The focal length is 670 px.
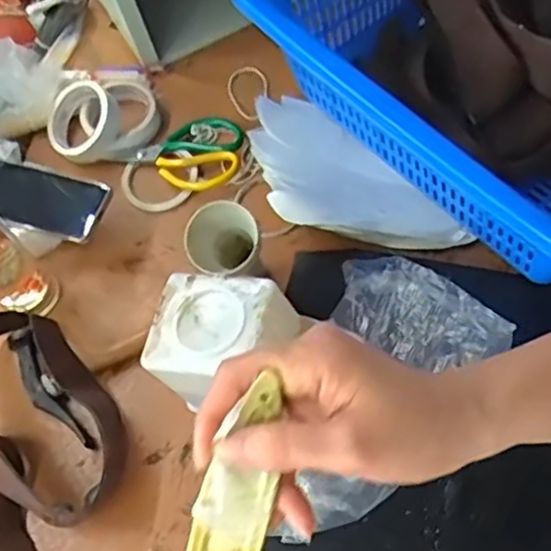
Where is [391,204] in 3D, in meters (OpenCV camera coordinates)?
(0.135, -0.079, 0.765)

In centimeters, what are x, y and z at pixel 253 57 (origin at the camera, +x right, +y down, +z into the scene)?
(-2.5, -28.4, 92.8)

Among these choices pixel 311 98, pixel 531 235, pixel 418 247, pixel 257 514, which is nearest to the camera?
pixel 257 514

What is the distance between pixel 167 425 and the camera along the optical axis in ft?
2.32

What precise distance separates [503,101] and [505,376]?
0.47m

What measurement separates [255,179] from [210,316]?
259 millimetres

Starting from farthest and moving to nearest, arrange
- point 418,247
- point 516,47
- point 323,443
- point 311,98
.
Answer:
point 311,98, point 418,247, point 516,47, point 323,443

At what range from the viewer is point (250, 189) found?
82.1 centimetres

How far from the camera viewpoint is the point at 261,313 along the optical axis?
60.2 centimetres

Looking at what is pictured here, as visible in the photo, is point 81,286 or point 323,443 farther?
point 81,286

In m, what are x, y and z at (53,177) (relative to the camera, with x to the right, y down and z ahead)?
(-0.244, -0.105, 0.792)

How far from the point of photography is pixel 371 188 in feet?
2.58

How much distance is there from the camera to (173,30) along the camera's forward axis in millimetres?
1438

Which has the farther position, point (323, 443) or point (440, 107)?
point (440, 107)

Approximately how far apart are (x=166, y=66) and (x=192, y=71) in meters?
0.03

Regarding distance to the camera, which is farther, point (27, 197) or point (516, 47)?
point (27, 197)

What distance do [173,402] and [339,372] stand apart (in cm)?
46.9

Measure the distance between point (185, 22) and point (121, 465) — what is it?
1005mm

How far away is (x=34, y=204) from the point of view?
754 mm

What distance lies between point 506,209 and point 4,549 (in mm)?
564

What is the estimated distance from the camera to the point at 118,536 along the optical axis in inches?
26.04

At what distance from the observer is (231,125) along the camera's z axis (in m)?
0.86

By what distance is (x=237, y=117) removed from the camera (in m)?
0.88
